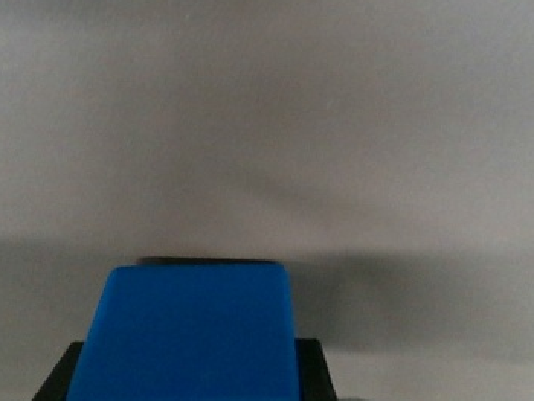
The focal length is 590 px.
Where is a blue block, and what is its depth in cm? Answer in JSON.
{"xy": [183, 400], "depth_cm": 12.1}
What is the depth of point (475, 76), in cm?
13.5
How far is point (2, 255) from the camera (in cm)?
17.4
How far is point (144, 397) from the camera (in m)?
0.12
